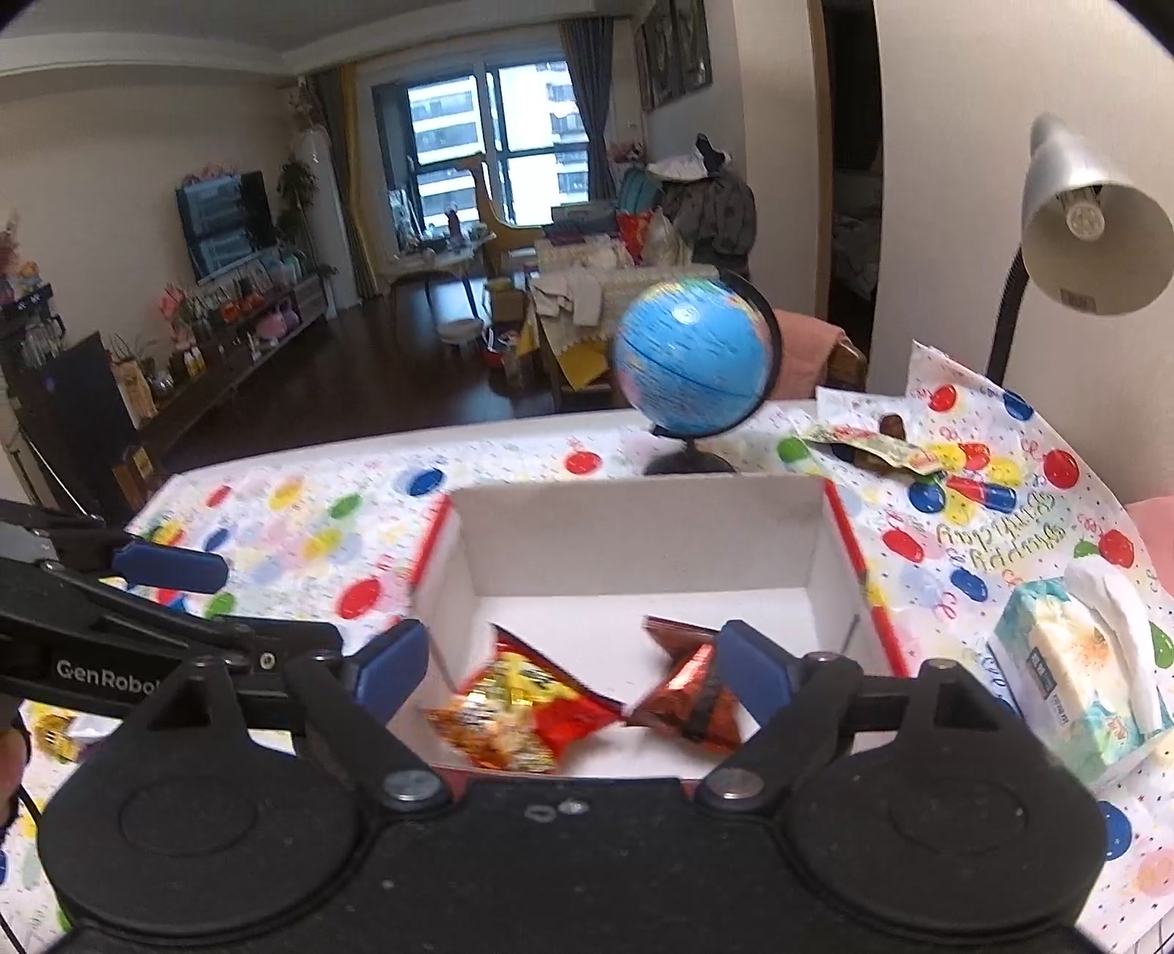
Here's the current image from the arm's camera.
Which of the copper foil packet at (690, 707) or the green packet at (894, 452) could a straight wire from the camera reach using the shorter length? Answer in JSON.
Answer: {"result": "the copper foil packet"}
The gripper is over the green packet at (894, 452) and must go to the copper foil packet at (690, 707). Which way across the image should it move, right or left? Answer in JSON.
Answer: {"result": "left"}
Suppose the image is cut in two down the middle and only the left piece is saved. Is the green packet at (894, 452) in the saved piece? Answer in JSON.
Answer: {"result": "no"}
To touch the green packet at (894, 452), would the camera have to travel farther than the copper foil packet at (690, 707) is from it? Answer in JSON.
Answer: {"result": "yes"}
